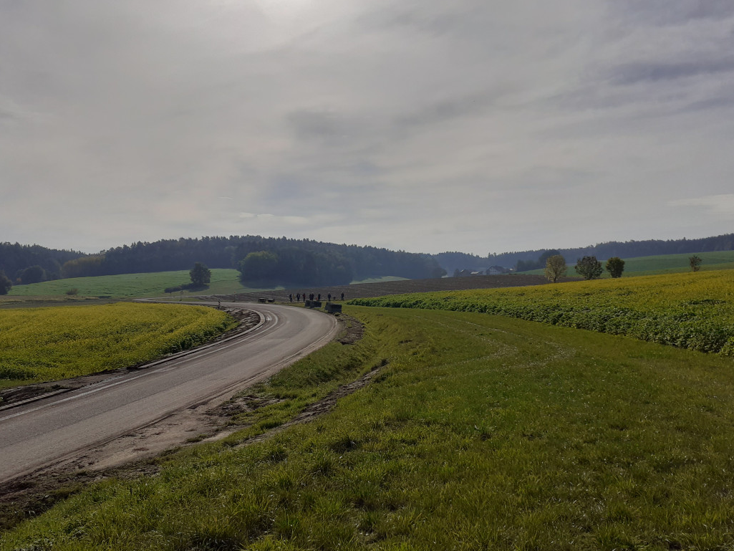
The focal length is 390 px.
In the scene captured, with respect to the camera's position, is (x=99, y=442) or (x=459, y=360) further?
(x=459, y=360)

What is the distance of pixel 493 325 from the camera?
36.6 m

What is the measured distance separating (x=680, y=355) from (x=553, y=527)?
20.6 metres

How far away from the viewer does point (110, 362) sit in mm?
23648

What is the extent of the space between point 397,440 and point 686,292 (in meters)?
40.2

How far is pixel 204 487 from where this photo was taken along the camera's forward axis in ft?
25.4

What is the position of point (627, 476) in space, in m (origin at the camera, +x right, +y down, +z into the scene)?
(5.26, 4.09, 7.95)

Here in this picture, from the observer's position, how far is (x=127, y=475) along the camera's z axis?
982 centimetres

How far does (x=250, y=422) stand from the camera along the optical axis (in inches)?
567

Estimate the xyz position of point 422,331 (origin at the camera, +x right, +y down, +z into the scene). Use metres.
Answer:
(4.49, 4.72, 32.30)

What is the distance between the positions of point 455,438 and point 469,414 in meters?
2.02

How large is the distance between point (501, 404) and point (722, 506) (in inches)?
262

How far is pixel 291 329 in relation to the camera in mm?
40176

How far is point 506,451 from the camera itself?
359 inches

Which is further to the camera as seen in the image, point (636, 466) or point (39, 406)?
point (39, 406)

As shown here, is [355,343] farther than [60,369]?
Yes

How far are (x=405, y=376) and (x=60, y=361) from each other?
71.3ft

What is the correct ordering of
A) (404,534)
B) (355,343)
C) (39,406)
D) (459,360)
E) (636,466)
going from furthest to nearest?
(355,343) → (459,360) → (39,406) → (636,466) → (404,534)

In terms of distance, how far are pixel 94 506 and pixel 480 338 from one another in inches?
992

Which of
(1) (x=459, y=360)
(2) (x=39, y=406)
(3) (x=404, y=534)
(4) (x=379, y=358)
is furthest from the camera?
(4) (x=379, y=358)

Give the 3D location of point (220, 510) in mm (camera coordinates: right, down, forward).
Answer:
(-2550, 4121, 6601)

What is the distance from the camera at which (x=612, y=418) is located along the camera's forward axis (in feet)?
37.4

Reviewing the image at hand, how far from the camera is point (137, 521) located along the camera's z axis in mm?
6465
